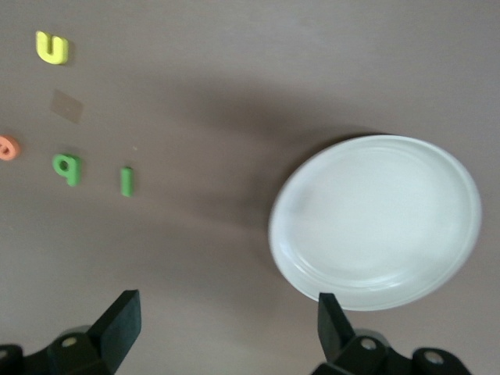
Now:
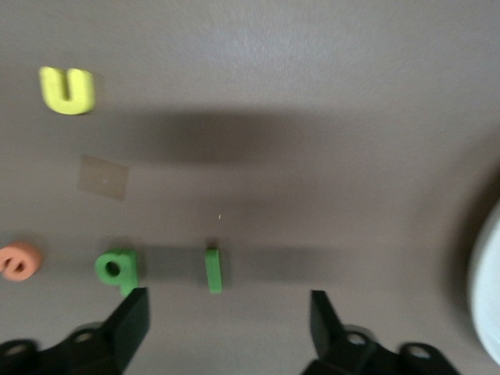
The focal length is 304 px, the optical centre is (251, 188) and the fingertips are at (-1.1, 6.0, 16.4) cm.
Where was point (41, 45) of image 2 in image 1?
[38, 17]
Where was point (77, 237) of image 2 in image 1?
[45, 141]
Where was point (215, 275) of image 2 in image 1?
[126, 184]
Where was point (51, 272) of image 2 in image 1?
[25, 160]
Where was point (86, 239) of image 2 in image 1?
[50, 143]
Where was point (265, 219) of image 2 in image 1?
[163, 156]
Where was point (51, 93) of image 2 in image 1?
[41, 48]
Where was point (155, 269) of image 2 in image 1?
[91, 172]
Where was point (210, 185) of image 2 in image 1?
[132, 127]
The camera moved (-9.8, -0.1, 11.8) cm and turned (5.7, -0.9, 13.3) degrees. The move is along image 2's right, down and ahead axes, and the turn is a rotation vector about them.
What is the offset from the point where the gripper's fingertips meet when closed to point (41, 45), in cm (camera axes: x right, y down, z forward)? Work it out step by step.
Same point in image 1: (38, 17)
Lens distortion: small
Without the rotation = (38, 17) rotated by (-5.7, 0.9, -13.3) degrees = (25, 105)
Parallax in y = 105 - 45 = 60 px
Pixels from centre = 105 - 188 = -83 px
Depth = (focal length × move down - pixels from centre × move ahead) / parallax = (304 × (-0.1) - (-83) × 11.8) / 60 = (-30.4 - (-979.4)) / 60 = 949 / 60 = 15.8 cm
Right of the camera ≈ -11.1 cm
Down from the camera ≈ -7.6 cm
Offset = (right, down, depth) - fingertips = (-11.1, -7.6, 15.8) - (-1.1, 6.0, 16.4) = (-10.0, -13.6, -0.6) cm
Would the fingertips close on that exact spot? no
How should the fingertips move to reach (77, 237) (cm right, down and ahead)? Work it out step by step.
Same point in image 1: (45, 141)
Lens distortion: small, but the parallax is too slight for a reliable depth
Depth ≈ 20.1 cm
Right of the camera ≈ -11.7 cm
Down from the camera ≈ 3.3 cm
Offset = (right, down, depth) - fingertips = (-11.7, 3.3, 20.1) - (-1.1, 6.0, 16.4) = (-10.6, -2.7, 3.7) cm
Would the fingertips close on that exact spot? no
